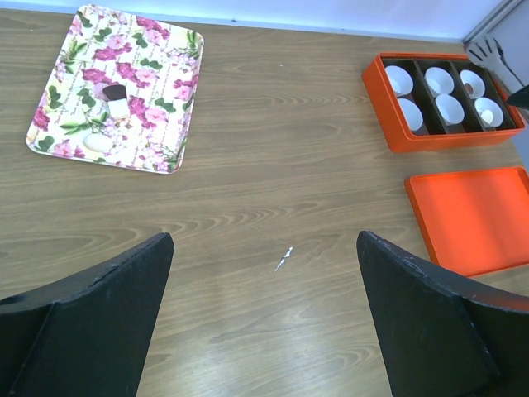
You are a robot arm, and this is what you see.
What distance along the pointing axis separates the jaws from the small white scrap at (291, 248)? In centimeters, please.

~18.0 centimetres.

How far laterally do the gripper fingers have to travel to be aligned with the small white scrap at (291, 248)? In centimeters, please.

Right: 4.0 centimetres.

